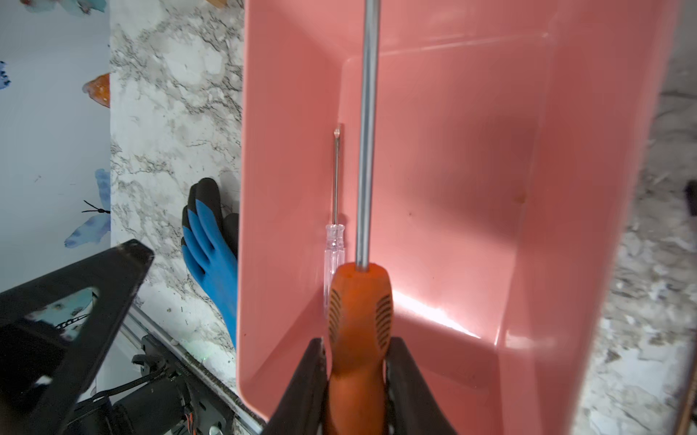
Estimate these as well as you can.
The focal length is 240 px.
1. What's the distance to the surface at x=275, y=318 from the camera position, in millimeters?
approx. 165 mm
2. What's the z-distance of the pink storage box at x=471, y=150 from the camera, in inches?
approx. 6.0 in
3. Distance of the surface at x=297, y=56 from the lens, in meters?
approx. 0.142 m
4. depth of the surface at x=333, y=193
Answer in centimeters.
approx. 19.8 cm
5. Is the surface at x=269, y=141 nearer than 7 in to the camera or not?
yes
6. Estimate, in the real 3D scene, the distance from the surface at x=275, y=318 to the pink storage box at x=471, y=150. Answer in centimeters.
approx. 16.3 cm
